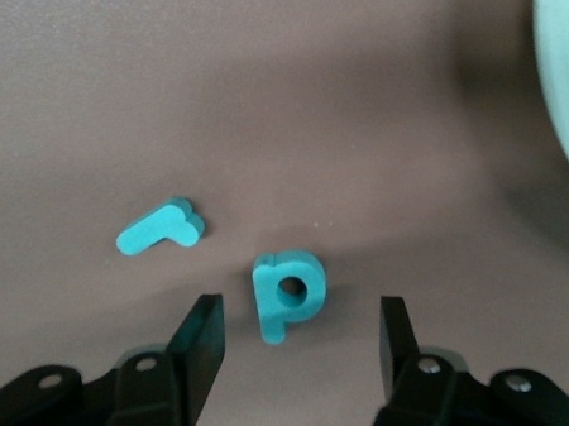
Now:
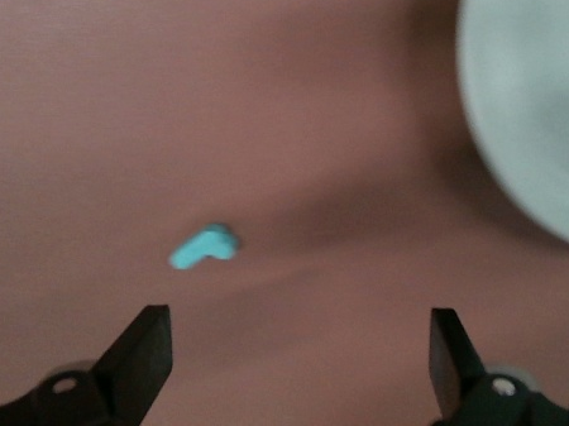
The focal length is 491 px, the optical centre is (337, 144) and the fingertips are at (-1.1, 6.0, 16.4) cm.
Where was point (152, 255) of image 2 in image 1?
[93, 237]
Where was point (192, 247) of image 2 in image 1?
[146, 227]
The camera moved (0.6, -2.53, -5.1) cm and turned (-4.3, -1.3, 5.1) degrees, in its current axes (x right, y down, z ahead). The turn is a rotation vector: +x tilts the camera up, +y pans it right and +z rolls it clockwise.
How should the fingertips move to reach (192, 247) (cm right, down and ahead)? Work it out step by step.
Match in image 1: (146, 227)
Lens distortion: small
Corrected for the turn = (146, 227) rotated by (4.3, 1.3, -5.1) degrees = (167, 205)
Disparity in y = 205 - 247 = -42 px
Pixels from centre = 205 - 144 = 61 px
Depth = (focal length · move down - pixels from centre · move ahead) / disparity = (491 · (-2.53) - 61 · (-5.1)) / (-42) = (-1242.23 - (-311.1)) / (-42) = -931.13 / (-42) = 22.2 cm
Right of the camera = (x - centre x) · depth / focal length = (192 - 337) · 22.2 / 491 = -6.6 cm
Down from the camera = (y - centre y) · depth / focal length = (247 - 144) · 22.2 / 491 = 4.7 cm
From the fingertips = (right, down, depth) - fingertips = (-6.6, 4.7, 22.2) - (-1.1, 6.0, 16.4) = (-5.5, -1.3, 5.8) cm
If I closed now, would that point be between the fingertips? no
